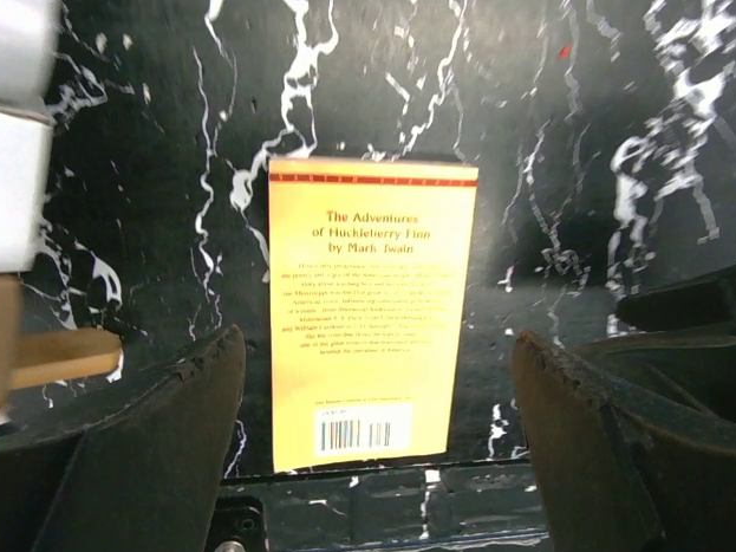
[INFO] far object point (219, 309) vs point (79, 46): Point (219, 309).
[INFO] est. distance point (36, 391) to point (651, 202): 37.6 centimeters.
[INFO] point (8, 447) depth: 6.4 centimeters.
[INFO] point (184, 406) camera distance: 10.6 centimeters.
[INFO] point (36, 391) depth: 29.6 centimeters.
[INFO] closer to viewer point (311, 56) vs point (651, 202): Point (311, 56).
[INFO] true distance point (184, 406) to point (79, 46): 21.7 centimeters.
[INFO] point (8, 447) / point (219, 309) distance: 23.2 centimeters.
